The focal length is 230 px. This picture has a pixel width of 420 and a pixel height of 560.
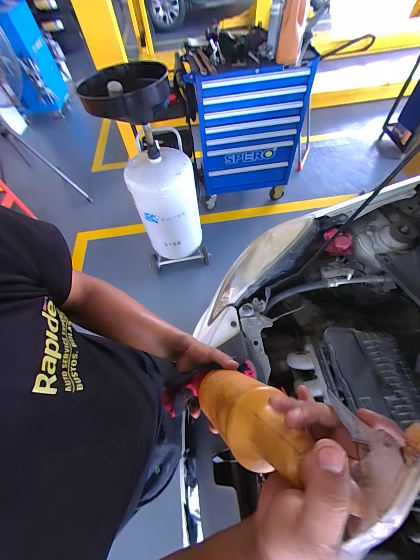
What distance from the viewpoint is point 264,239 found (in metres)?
0.85

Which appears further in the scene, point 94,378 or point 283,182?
point 283,182

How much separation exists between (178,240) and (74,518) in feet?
4.51

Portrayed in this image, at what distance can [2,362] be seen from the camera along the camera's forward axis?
0.18m

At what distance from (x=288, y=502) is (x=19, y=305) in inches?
10.52

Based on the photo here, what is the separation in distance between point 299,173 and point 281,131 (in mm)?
687

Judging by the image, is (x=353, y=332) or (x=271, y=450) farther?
(x=353, y=332)

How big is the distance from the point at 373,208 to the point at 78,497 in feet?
3.04

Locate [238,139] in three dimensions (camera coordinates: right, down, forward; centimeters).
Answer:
(18.0, -90.0, 150.4)

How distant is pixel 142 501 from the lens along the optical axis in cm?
47.0

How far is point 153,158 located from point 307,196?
54.04 inches

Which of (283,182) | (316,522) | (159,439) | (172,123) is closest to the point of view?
(316,522)

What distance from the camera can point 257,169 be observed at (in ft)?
5.57

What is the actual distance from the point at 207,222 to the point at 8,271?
5.995 ft

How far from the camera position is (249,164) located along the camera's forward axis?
5.459ft

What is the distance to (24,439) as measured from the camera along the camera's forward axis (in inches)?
7.47

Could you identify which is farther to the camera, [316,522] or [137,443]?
[137,443]

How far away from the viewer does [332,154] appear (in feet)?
7.04

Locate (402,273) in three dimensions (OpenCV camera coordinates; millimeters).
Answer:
(547, -19, 667)

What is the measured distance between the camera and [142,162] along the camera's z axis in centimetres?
133.5

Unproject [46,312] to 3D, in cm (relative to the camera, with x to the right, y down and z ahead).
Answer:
(-16.2, 3.2, 23.2)

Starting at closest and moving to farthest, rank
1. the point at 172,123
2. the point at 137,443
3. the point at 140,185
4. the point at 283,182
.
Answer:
the point at 137,443, the point at 140,185, the point at 172,123, the point at 283,182

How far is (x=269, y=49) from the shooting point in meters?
1.13
